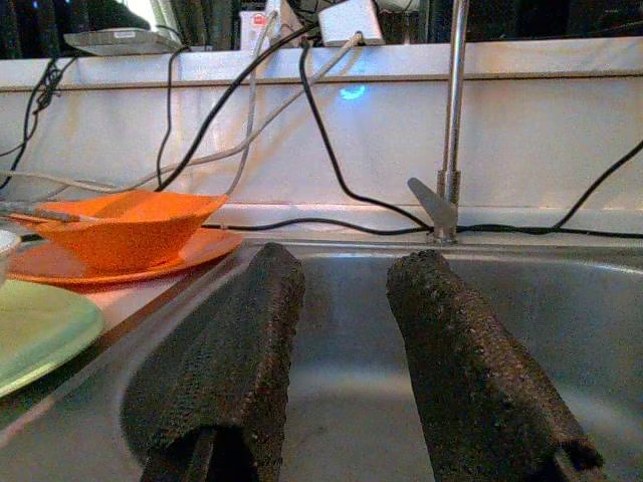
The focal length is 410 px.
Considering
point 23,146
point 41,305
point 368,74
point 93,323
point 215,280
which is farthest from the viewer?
point 23,146

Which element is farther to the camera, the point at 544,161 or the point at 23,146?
the point at 23,146

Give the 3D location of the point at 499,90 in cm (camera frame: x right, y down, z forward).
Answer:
(21.6, -17.5, 48.4)

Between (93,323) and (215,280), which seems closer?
(93,323)

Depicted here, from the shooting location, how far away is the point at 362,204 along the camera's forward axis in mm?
536

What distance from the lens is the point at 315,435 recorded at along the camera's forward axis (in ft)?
1.351

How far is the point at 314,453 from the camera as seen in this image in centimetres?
39.0

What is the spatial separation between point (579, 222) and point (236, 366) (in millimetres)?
553

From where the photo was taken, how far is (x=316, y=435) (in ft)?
1.351

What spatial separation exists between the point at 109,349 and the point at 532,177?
497 millimetres

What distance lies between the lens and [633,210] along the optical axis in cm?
49.7

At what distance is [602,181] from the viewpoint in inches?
18.01

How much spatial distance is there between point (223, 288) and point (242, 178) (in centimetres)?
21.3

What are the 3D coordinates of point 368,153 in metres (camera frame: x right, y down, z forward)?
(0.060, -0.107, 0.521)

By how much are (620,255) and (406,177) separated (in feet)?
0.823

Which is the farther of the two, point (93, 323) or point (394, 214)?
point (394, 214)

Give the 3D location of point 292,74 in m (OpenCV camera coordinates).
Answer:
(-0.036, -0.199, 0.495)

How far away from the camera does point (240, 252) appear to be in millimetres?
451

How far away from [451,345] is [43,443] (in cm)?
18.0

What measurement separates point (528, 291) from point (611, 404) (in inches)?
5.28

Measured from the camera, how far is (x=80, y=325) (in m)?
0.242

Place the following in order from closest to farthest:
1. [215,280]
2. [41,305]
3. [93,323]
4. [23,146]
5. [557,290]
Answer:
[93,323]
[41,305]
[215,280]
[557,290]
[23,146]

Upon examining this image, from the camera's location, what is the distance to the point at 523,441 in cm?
5.6
